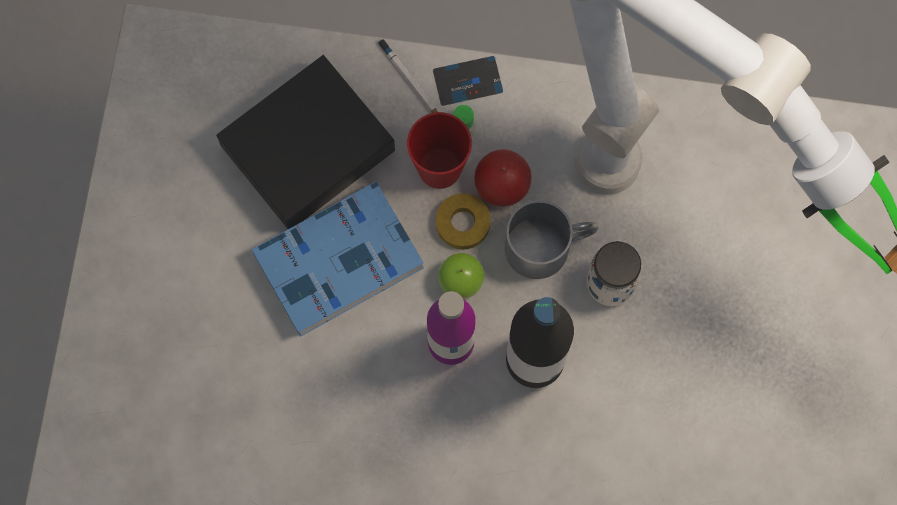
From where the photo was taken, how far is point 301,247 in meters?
2.371

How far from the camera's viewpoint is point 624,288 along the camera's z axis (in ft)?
7.530

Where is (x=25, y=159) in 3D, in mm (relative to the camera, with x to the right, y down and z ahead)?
(-739, -162, 3194)

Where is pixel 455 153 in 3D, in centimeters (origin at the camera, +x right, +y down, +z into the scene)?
(1.0, -13.1, 242.2)

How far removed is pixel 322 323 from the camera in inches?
93.54

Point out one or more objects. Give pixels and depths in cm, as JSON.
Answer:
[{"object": "cap", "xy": [464, 115], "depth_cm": 241.6}, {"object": "cup", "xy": [439, 148], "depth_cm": 243.0}]

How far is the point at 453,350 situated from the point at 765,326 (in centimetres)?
42.0

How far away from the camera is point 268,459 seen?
2334mm

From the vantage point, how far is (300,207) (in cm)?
236.2

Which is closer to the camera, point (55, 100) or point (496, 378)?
point (496, 378)

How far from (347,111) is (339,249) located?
182mm

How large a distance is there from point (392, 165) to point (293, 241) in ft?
0.566

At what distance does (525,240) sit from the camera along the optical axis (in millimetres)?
2399

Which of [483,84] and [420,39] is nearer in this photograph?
[483,84]

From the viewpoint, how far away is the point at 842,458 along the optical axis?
91.89 inches

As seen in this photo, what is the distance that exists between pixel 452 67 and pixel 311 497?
60.4 centimetres

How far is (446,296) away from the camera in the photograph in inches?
84.61
